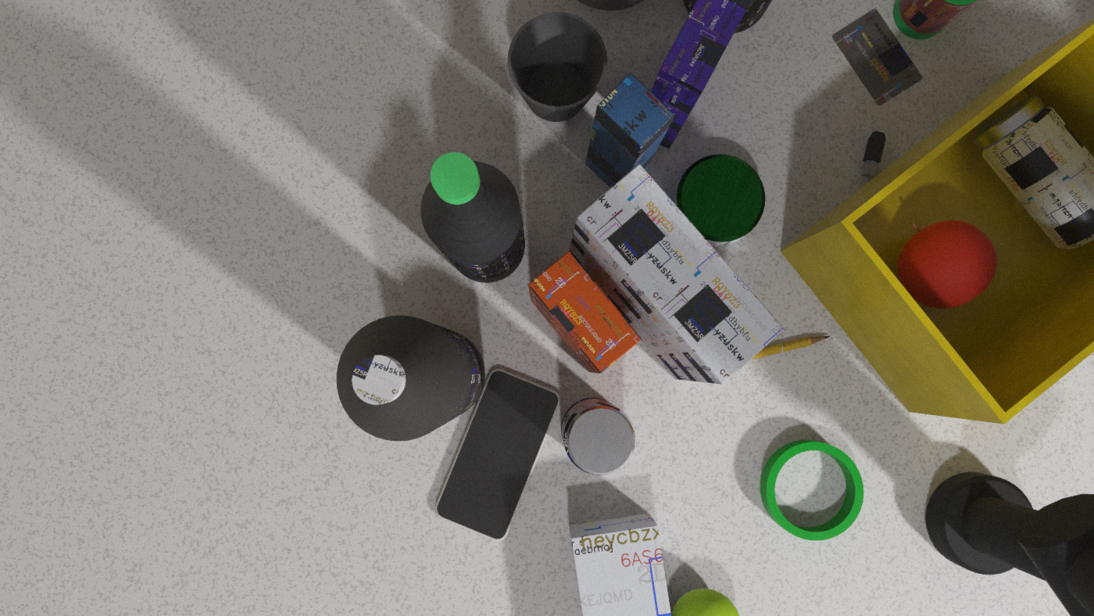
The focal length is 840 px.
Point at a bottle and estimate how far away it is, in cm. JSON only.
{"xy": [407, 377], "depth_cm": 52.8}
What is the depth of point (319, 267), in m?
0.825
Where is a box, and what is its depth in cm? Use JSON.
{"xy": [582, 314], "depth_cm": 64.8}
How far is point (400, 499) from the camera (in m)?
0.810
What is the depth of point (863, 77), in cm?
83.9
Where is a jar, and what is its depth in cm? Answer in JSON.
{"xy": [1043, 170], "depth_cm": 76.7}
